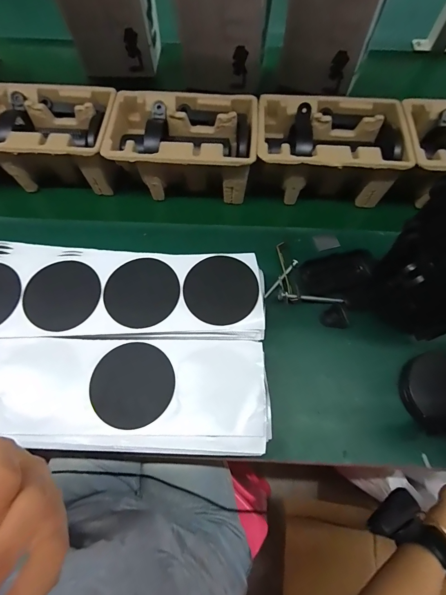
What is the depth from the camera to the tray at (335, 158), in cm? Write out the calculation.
Edge pixels: (257, 154), (414, 154)
Actual size across the line of sight ≈ 25.9 cm
Size in pixels = 414 - 257 = 157 px
Focal length ≈ 320 px
Distance = focal length * actual size / size in pixels = 320 * 25.9 / 157 = 52.8 cm
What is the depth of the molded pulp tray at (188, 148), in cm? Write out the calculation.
Edge pixels: (100, 150), (256, 149)
Actual size across the line of sight ≈ 26.0 cm
Size in pixels = sqrt((256 - 100)^2 + (150 - 149)^2) = 156 px
Distance = focal length * actual size / size in pixels = 320 * 26.0 / 156 = 53.3 cm
